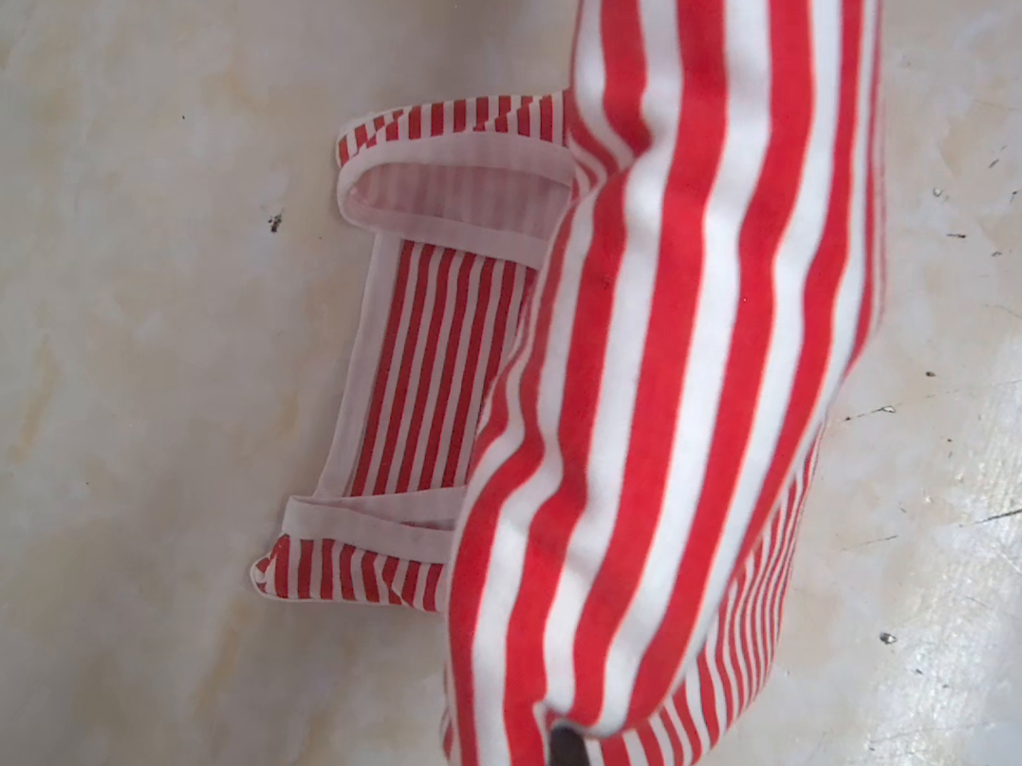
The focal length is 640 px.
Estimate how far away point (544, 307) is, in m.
0.092
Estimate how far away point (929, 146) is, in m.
0.240
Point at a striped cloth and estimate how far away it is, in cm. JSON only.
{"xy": [704, 302], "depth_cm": 8.5}
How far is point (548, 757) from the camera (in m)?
0.086
